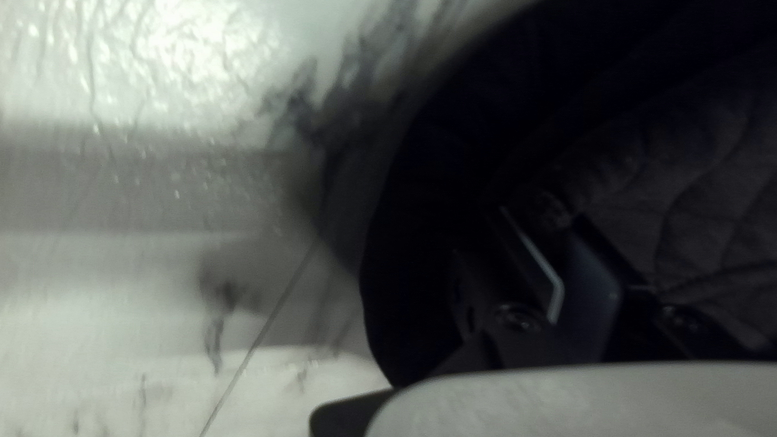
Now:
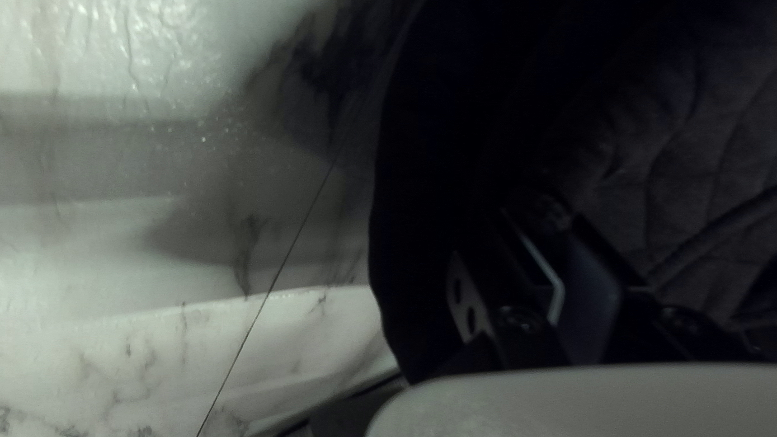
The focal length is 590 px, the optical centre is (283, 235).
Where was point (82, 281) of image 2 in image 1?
[23, 350]
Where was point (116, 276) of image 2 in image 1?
[64, 345]
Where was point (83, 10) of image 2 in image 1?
[34, 32]
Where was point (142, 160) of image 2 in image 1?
[102, 214]
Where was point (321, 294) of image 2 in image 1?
[301, 369]
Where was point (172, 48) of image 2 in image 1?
[144, 87]
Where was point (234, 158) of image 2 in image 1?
[212, 217]
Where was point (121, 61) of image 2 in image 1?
[80, 97]
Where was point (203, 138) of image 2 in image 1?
[177, 193]
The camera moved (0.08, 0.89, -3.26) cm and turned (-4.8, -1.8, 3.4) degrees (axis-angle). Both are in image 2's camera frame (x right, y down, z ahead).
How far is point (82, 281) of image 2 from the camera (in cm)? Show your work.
Match in image 1: (23, 350)
Lens distortion: small
Without the rotation = (23, 350) rotated by (4.8, 1.8, -3.4) degrees = (54, 312)
Parallax in y = 312 - 281 = 31 px
Pixels from centre = 312 - 235 = 77 px
Depth = (focal length * move down - pixels from centre * move ahead) / parallax = (590 * 0.89 - 77 * (-3.26)) / 31 = (525.1 - (-251.02)) / 31 = 776.12 / 31 = 25.0 cm
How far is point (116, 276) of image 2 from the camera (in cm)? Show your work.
Match in image 1: (64, 345)
Lens distortion: small
Without the rotation = (64, 345) rotated by (4.8, 1.8, -3.4) degrees = (93, 306)
Parallax in y = 306 - 276 = 30 px
Pixels from centre = 306 - 235 = 71 px
Depth = (focal length * move down - pixels from centre * move ahead) / parallax = (590 * 0.89 - 71 * (-3.26)) / 30 = (525.1 - (-231.46)) / 30 = 756.56 / 30 = 25.2 cm
